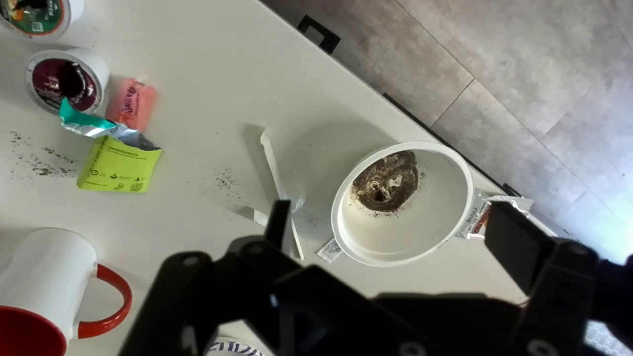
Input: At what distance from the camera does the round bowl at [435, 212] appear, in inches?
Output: 16.5 in.
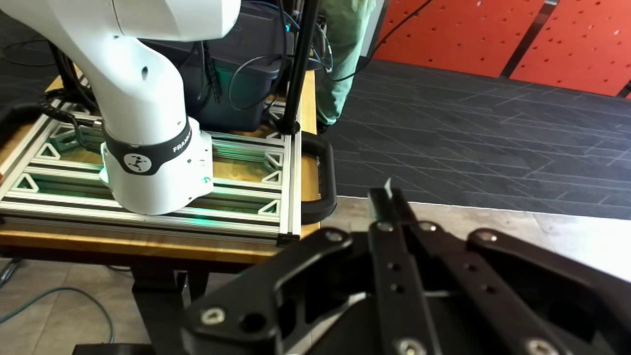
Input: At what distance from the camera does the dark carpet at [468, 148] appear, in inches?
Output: 99.4 in.
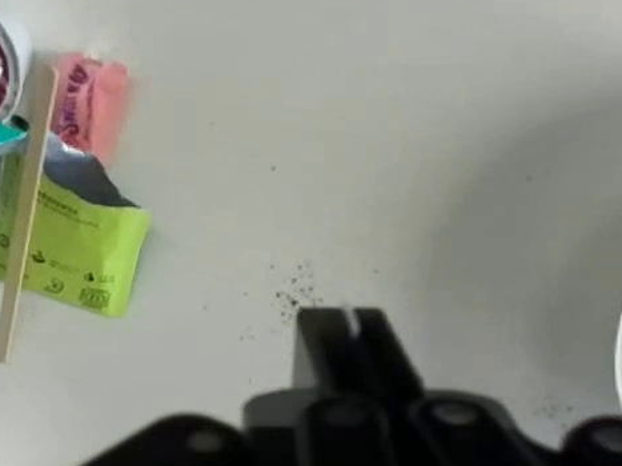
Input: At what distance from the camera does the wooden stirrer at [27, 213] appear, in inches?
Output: 13.6 in.
